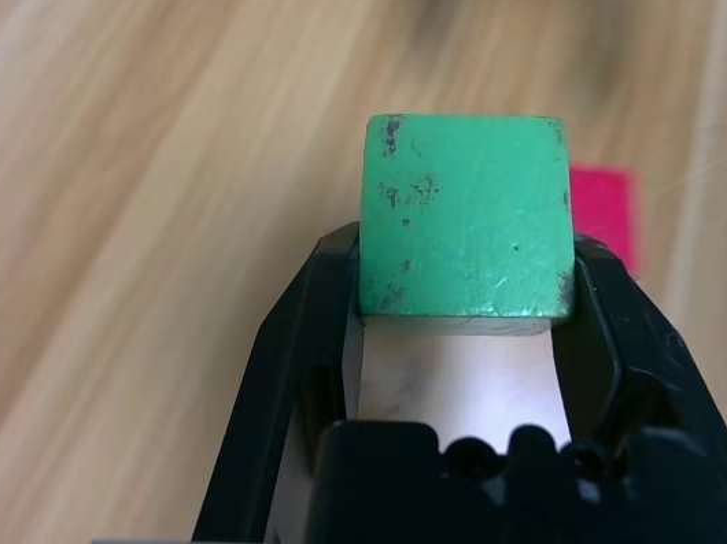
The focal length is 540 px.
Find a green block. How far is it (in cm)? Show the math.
Position in the image: (465, 217)
Opposite edges: (360, 214), (571, 220)
Span in the image = √((571 − 360)² + (220 − 214)²) = 211 px
True span ≈ 4.0 cm
Distance = focal length × true span ÷ span in the image = 540 × 4.0 ÷ 211 = 10.2 cm
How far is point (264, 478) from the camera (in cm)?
6.5
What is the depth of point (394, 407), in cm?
19.6
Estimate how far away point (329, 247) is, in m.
0.10
